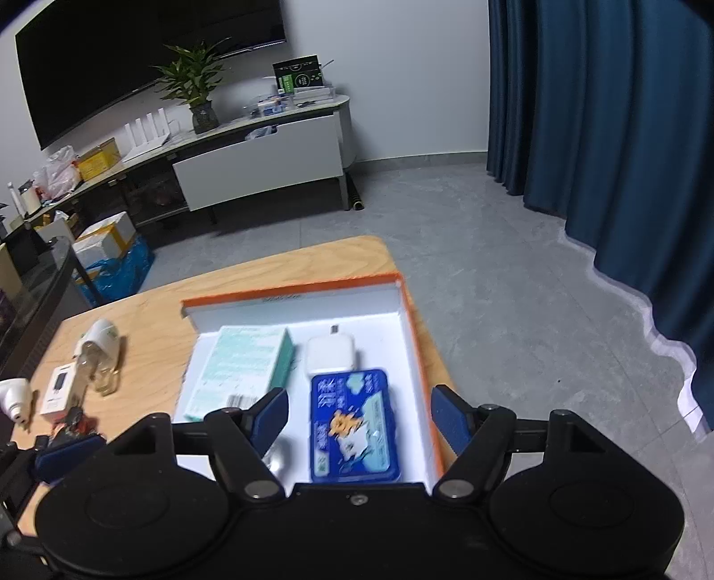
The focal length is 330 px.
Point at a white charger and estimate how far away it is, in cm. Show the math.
Location: (330, 354)
Edges: (304, 356), (354, 345)
Apparent size = √((354 - 304)² + (356 - 345)²) = 51 px
Actual size ≈ 4.2 cm
Distance = focal length × actual size / apparent size = 330 × 4.2 / 51 = 27.2 cm
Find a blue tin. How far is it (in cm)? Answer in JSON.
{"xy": [352, 424], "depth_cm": 21.9}
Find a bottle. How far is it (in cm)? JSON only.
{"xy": [96, 357], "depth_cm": 28.7}
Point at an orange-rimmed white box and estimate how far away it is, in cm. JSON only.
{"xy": [413, 330], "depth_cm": 26.1}
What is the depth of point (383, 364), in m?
0.293
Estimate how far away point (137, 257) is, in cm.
113.2
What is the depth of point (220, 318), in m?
0.331
